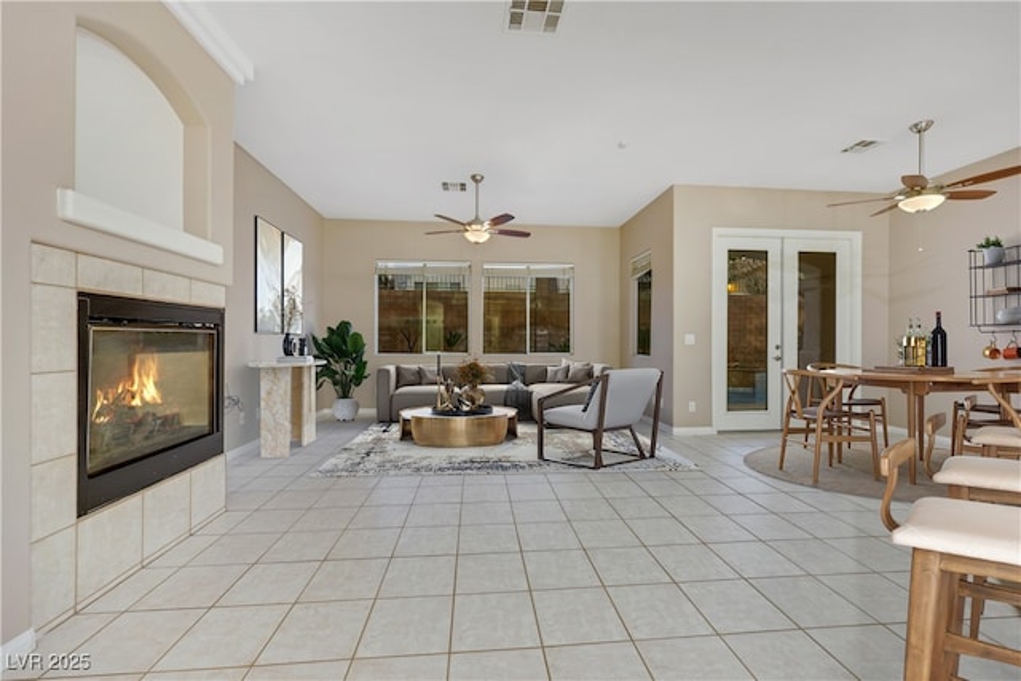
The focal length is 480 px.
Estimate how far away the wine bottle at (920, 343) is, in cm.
370.8
